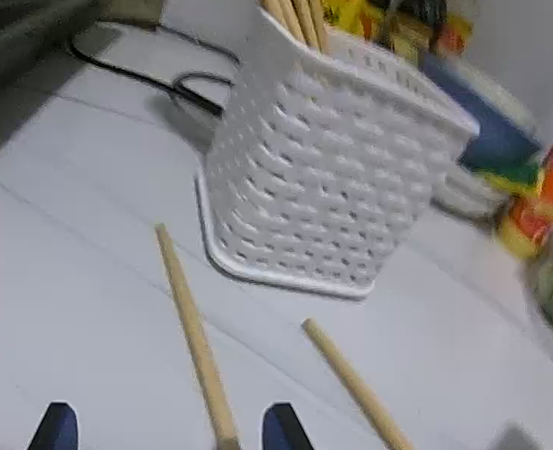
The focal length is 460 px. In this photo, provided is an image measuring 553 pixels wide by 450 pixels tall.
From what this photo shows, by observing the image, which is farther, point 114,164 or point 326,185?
point 114,164

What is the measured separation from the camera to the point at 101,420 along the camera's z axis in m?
0.141

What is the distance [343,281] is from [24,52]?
24.6 cm

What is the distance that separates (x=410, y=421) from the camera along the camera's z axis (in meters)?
0.205

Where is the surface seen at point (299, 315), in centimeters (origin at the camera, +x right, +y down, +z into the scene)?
(1.2, 4.4, 22.8)

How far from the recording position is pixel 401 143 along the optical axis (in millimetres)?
195

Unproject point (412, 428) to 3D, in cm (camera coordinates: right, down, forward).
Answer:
(7.0, 9.3, 20.1)

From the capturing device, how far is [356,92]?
0.177 m

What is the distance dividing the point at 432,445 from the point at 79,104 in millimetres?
319

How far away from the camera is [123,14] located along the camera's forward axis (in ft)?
1.724

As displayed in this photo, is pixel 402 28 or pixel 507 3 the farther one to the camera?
pixel 507 3

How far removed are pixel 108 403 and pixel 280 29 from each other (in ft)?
0.538

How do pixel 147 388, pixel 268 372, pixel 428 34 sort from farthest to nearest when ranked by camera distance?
pixel 428 34
pixel 268 372
pixel 147 388

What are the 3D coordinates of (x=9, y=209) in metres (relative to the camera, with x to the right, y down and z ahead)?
(-0.131, -0.011, 0.201)

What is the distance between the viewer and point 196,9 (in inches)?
21.46

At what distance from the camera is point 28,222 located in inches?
7.86

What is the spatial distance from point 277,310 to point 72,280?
0.099 metres

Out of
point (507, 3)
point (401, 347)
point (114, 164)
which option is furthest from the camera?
point (507, 3)

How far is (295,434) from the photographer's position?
0.101 meters

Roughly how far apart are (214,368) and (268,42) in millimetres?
143

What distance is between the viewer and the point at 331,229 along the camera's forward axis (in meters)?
0.220

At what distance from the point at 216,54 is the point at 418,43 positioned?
245 millimetres
